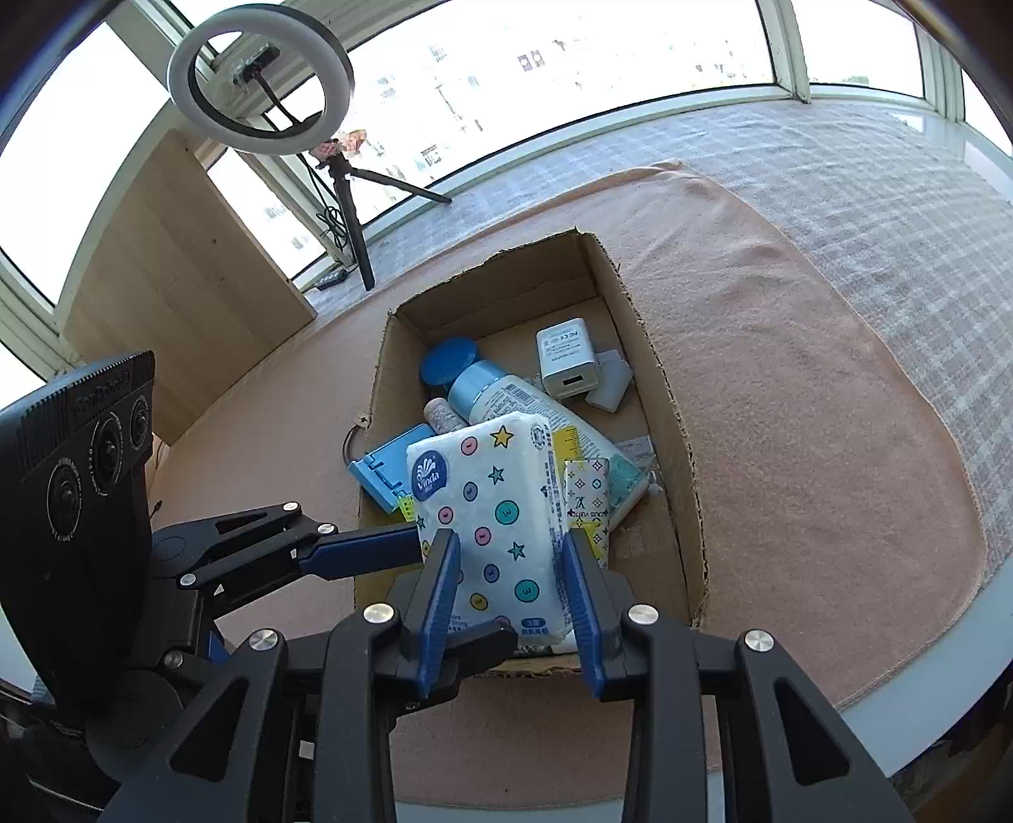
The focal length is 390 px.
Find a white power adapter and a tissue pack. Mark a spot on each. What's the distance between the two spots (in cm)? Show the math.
White power adapter: at (568, 364), depth: about 23.0 cm
Tissue pack: at (483, 481), depth: about 13.1 cm
Difference in the image plane: about 7.4 cm
Depth difference = 23.0 - 13.1 = 9.9 cm
Distance = sqrt(difference in the image plane^2 + depth difference^2) = sqrt(7.4^2 + 9.9^2) = 12.4 cm
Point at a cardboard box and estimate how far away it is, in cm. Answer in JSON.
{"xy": [550, 281], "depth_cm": 28.1}
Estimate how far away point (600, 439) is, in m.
0.210
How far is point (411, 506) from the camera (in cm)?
20.5
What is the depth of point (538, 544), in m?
0.120
